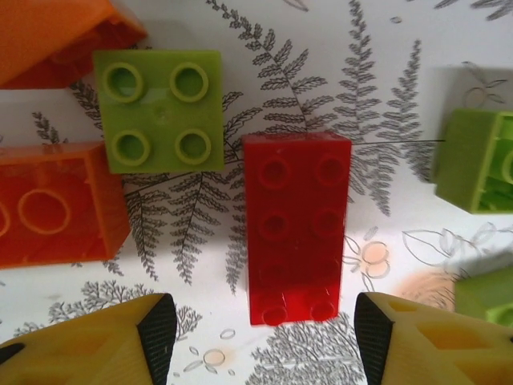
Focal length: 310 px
Input: How wide is the green square brick at (161, 108) from the gripper's point of view, in cm?
Output: roughly 3.1 cm
Input: What distance separates the red brick at (296, 224) from the camera, in cm?
Output: roughly 9.6 cm
Input: please estimate depth for the orange block
I need it in cm.
Output: roughly 8.7 cm
Input: what is distance between the orange block at (55, 204) and the green square brick at (161, 108)
I need it in cm.
Output: roughly 4.1 cm
